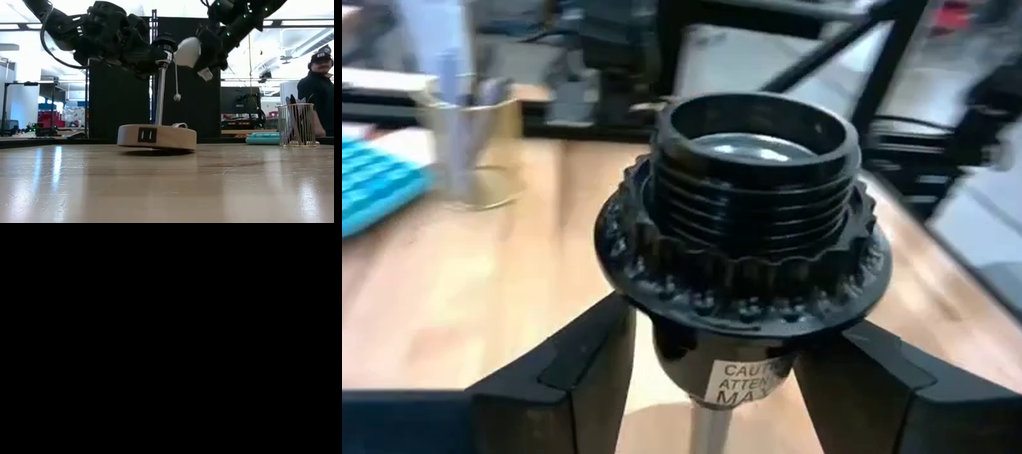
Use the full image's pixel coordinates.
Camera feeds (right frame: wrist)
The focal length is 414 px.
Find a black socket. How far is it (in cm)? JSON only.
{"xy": [752, 191], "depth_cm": 6.6}
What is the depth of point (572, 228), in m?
0.395
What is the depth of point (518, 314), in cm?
30.9
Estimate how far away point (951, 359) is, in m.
0.349
